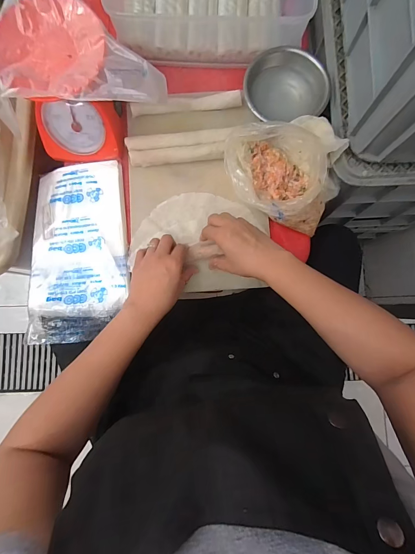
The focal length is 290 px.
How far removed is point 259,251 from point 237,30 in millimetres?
472

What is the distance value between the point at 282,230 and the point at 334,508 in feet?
1.459

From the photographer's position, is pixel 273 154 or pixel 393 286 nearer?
pixel 273 154

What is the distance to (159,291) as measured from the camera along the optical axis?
17.41 inches

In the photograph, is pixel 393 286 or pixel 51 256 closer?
pixel 51 256

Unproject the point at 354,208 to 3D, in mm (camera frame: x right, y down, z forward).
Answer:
(363, -168, 721)

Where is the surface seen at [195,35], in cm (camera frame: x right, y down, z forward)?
(-2.3, -47.2, 57.1)

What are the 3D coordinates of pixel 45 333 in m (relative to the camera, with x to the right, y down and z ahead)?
(-0.281, 0.097, 0.507)

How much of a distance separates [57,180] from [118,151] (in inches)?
5.09

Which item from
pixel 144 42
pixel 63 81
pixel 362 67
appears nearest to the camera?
pixel 63 81

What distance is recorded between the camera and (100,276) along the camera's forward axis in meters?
0.531

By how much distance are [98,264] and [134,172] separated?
189mm

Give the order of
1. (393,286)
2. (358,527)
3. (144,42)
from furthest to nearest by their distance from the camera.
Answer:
(393,286) > (144,42) > (358,527)

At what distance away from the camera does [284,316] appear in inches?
20.81

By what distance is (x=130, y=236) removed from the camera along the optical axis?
0.555 meters

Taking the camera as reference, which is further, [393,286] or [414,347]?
[393,286]

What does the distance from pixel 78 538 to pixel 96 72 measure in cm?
53.2

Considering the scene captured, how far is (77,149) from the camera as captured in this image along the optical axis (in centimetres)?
55.6

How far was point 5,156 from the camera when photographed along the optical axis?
542mm

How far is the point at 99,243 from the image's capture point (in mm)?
538

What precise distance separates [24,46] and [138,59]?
0.177 m

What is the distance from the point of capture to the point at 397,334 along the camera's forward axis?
34.1 cm

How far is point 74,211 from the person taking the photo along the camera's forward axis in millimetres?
547
